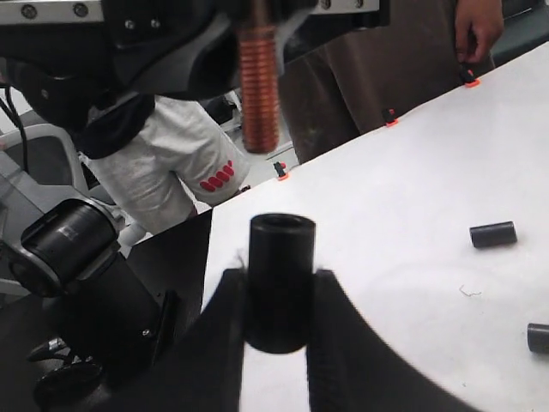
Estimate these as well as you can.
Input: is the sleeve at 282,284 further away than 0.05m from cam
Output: Yes.
